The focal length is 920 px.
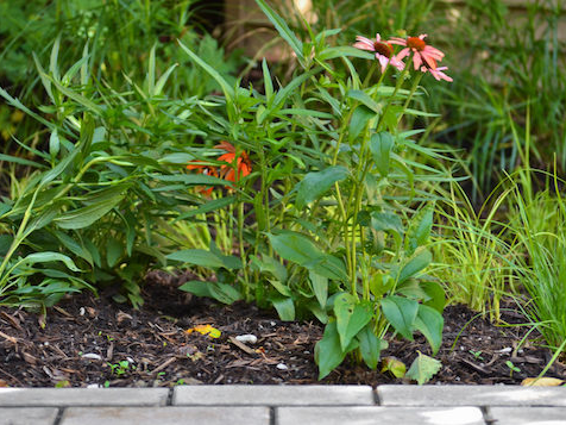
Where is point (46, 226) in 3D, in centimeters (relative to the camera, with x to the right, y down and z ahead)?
(-66, 4, 255)

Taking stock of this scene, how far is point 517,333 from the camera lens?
2587mm

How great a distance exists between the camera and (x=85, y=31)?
3.88 meters

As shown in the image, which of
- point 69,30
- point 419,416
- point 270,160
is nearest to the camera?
point 419,416

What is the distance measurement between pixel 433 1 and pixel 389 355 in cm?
265

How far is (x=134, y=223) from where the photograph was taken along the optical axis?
2.60 metres

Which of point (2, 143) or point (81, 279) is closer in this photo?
point (81, 279)

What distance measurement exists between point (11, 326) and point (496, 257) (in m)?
1.58

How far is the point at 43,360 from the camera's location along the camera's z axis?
230cm

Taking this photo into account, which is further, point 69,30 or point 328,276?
point 69,30

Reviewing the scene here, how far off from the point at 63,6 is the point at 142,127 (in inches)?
72.0

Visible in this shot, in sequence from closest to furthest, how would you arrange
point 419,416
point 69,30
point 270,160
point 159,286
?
point 419,416, point 270,160, point 159,286, point 69,30

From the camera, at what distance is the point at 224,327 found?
2.56 m

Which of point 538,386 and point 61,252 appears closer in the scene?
point 538,386

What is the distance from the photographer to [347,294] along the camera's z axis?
7.38 feet

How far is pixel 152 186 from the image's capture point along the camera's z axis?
2.78 meters

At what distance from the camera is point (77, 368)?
7.47 ft

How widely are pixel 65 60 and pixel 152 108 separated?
1372mm

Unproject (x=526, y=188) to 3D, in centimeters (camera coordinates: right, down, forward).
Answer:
(84, -8, 319)

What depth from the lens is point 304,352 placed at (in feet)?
7.89

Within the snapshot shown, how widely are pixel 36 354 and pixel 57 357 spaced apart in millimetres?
58

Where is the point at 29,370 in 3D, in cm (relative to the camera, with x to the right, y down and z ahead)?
(-62, 39, 224)

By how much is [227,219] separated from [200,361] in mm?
1032
